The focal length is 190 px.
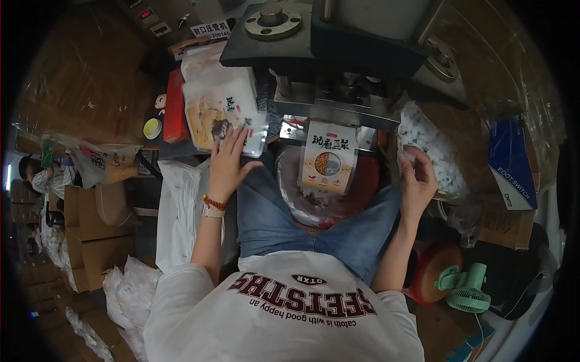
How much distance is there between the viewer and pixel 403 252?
28.9cm

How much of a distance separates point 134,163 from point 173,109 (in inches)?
11.39

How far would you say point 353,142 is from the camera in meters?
0.336

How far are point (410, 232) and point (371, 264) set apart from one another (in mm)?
253

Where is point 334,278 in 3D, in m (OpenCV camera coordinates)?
(0.081, 0.161, 0.293)

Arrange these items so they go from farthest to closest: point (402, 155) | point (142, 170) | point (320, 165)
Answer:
point (142, 170)
point (320, 165)
point (402, 155)

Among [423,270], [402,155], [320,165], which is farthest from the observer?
[423,270]

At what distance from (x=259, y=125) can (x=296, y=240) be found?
32.1cm

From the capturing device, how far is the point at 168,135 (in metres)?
0.364

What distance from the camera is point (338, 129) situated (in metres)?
0.337

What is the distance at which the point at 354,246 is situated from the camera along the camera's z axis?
475 millimetres

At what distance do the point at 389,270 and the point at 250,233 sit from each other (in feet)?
1.222

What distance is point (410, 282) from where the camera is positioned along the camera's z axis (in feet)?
2.123

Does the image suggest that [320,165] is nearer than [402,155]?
No

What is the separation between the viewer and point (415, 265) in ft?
2.085

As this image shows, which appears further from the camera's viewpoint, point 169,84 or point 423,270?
point 423,270

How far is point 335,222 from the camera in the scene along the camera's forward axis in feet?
1.844

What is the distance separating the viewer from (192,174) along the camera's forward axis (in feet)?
1.628

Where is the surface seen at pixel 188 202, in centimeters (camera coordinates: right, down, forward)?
(-27.8, 4.3, 46.5)

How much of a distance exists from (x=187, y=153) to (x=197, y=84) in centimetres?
17.4

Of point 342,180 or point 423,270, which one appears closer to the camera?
point 342,180

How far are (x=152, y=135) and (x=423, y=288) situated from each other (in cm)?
114.1

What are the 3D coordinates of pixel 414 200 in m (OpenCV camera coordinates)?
(0.201, 0.022, 0.247)
